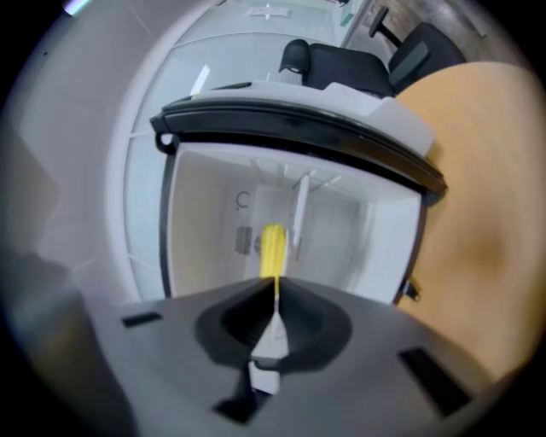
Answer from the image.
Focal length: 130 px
(1) Where in the image can you see a fridge?
Solution: column 289, row 128
(2) If you measured straight from the spot at column 175, row 175 to the corn at column 274, row 250 with a ruler, what would you get, in cm? Tell me briefly.
Solution: Roughly 19.0 cm in a straight line.
